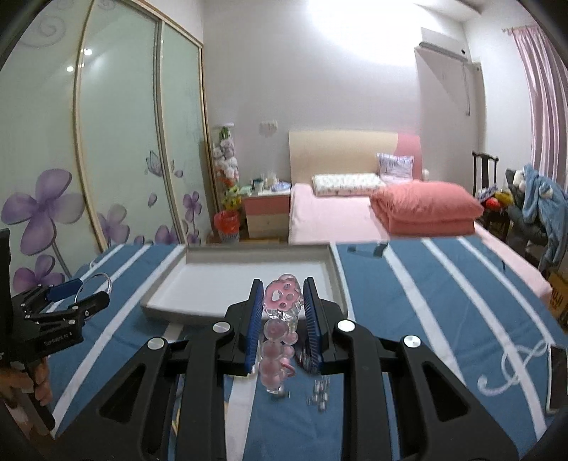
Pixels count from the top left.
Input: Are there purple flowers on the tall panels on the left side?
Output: Yes, the tall panels on the left have purple flowers on them.
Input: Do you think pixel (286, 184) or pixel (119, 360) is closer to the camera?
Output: pixel (119, 360)
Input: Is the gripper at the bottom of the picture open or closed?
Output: It looks open, as there is a gap between its two dark fingers.
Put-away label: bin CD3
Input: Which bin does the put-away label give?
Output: The label gives bin CD3.
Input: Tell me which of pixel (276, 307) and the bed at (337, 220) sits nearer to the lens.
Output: pixel (276, 307)
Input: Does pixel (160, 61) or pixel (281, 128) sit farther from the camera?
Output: pixel (281, 128)
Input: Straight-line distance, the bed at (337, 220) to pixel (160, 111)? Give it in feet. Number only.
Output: 4.9
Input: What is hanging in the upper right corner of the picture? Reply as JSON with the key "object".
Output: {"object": "curtain"}
